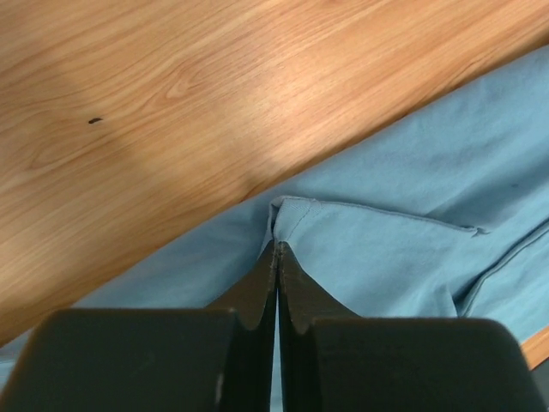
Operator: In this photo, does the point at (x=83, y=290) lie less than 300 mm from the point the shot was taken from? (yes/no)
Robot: Yes.
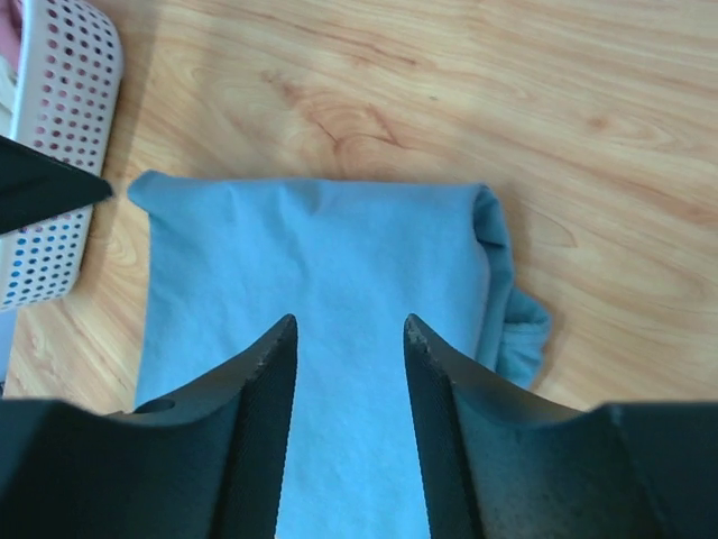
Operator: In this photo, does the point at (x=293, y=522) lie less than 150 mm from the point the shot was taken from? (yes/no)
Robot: No.
